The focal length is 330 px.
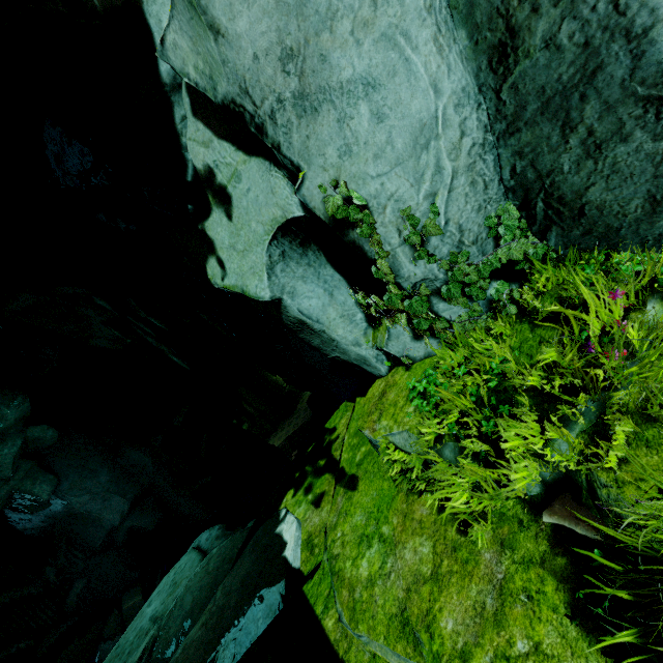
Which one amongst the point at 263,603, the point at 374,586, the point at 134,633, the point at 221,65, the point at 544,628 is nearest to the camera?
the point at 544,628

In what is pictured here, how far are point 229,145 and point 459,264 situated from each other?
9.28 feet

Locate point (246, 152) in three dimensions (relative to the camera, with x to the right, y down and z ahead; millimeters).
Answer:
(-931, -1947, 3611)

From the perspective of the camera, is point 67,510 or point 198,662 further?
point 67,510

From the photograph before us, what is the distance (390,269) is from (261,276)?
1652 millimetres

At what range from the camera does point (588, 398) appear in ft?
7.61

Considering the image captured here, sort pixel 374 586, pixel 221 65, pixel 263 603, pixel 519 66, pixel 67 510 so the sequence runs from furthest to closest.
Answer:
pixel 67 510
pixel 263 603
pixel 374 586
pixel 221 65
pixel 519 66

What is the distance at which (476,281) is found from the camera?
10.7 ft

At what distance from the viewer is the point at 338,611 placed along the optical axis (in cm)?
371

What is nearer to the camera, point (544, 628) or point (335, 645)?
point (544, 628)

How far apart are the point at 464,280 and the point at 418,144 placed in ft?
4.21

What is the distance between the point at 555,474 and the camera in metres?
2.51

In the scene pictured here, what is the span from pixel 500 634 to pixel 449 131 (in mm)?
3624

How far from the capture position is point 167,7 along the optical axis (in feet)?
11.1

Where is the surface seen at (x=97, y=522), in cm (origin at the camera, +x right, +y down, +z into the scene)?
(-1169, 957, 1659)

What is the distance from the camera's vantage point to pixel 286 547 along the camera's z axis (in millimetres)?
5633

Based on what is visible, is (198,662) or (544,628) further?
(198,662)

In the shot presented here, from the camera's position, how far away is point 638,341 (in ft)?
7.34

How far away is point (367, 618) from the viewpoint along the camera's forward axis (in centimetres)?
334

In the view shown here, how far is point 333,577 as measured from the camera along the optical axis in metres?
4.10

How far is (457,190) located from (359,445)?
4.21 m

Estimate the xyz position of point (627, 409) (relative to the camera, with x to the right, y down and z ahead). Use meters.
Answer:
(1.87, 0.50, 2.10)

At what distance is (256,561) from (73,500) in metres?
14.8
